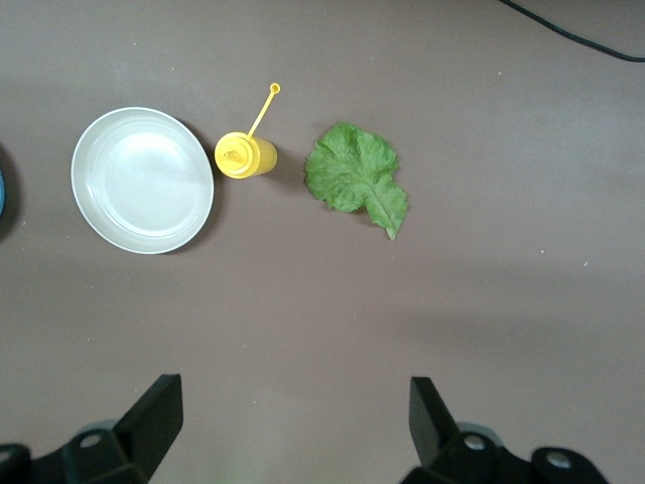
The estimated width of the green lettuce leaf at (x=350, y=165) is 6 in.
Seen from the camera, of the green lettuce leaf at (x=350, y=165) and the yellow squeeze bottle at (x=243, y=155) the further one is the green lettuce leaf.
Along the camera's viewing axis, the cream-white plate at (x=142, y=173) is 21 in out.
